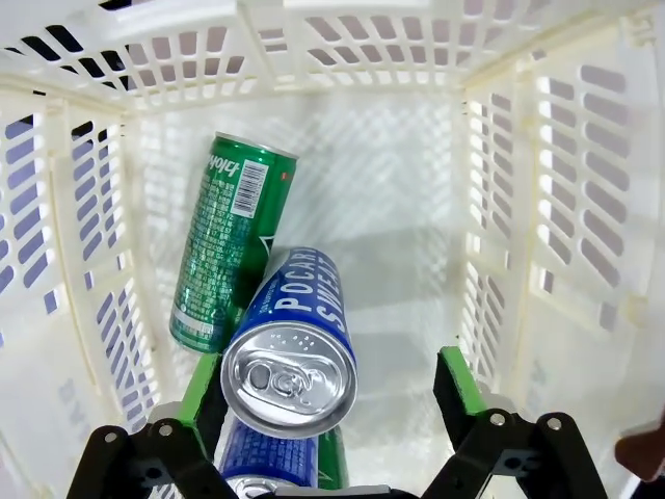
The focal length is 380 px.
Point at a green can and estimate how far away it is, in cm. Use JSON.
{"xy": [223, 234], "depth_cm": 20.4}
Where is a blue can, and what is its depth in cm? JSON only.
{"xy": [292, 344], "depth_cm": 13.2}
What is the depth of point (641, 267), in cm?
9.0
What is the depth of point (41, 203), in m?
0.14
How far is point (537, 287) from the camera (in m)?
0.16
